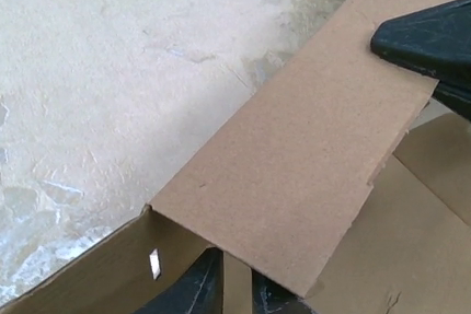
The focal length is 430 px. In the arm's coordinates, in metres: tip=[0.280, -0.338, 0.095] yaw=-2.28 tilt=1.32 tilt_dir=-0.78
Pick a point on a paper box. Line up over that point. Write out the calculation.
Paper box: pixel (274, 192)
Spot straight below the gripper: (237, 261)
Offset right in the image ≈ 0.003 m
Offset up in the image ≈ 0.013 m
Image right, in the arm's axes = (cos(yaw), sin(yaw)) = (cos(-2.28), sin(-2.28)) = (-0.651, -0.759)
Image up, in the arm's axes = (-sin(yaw), cos(yaw)) = (0.759, -0.651)
Move = offset right × image right + offset up × image up = 0.003 × (-0.651, -0.759) + 0.013 × (0.759, -0.651) = (0.008, -0.011) m
Goal = tip + move = (0.280, -0.338) + (0.008, -0.011) = (0.288, -0.349) m
Length of the move = √(0.008² + (-0.011)²) = 0.014 m
Lined up already (within 0.02 m)? 0.014 < 0.02, so yes
